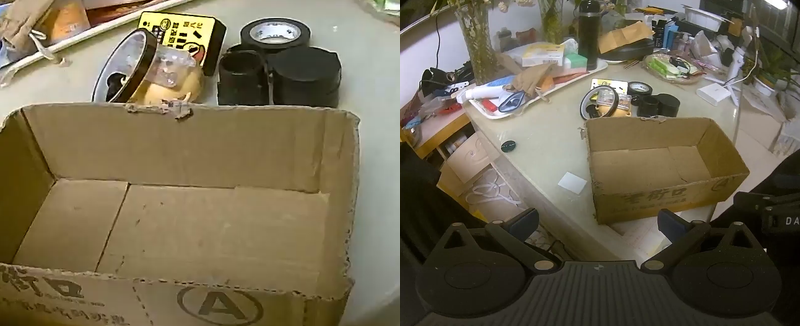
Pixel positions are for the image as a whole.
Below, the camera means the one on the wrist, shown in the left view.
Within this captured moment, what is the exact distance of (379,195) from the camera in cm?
31.6

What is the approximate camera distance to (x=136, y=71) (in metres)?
0.378

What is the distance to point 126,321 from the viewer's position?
0.729 ft

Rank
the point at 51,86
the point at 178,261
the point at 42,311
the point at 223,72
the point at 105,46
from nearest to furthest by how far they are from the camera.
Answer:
1. the point at 42,311
2. the point at 178,261
3. the point at 223,72
4. the point at 51,86
5. the point at 105,46

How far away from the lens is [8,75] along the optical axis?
0.507 metres

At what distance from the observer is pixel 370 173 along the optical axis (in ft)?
1.091

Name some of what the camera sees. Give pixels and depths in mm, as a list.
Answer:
- cardboard box [188,137]: 307 mm

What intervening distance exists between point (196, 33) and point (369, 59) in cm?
17.8

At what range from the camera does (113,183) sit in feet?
1.140

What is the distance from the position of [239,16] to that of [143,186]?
0.302 m

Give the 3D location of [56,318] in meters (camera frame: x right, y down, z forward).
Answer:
(-0.082, 0.083, 0.240)

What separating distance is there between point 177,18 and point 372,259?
11.59 inches

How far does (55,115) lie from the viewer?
0.318m

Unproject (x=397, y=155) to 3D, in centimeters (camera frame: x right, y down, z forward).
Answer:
(15.5, -0.8, 34.4)

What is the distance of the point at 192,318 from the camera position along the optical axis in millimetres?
205

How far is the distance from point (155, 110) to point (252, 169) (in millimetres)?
76

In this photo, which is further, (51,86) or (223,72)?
(51,86)
